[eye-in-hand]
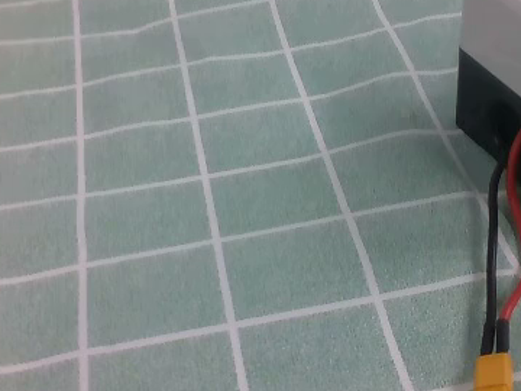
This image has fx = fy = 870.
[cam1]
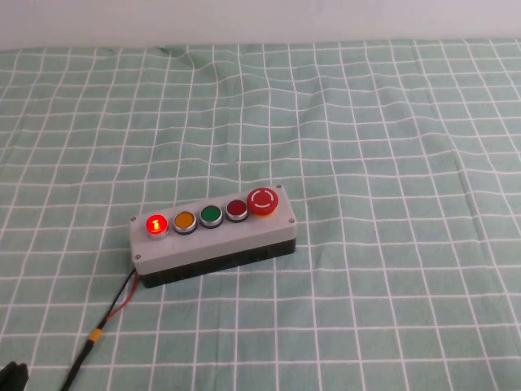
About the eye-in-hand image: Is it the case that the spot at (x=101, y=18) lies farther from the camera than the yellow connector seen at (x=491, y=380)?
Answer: yes
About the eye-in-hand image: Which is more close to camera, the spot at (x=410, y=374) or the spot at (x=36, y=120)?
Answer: the spot at (x=410, y=374)
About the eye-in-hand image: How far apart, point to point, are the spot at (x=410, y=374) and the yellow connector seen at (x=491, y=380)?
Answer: ~2.5 centimeters
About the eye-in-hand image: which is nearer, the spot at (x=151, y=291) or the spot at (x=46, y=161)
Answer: the spot at (x=151, y=291)
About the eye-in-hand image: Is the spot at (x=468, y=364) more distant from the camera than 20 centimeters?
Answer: yes
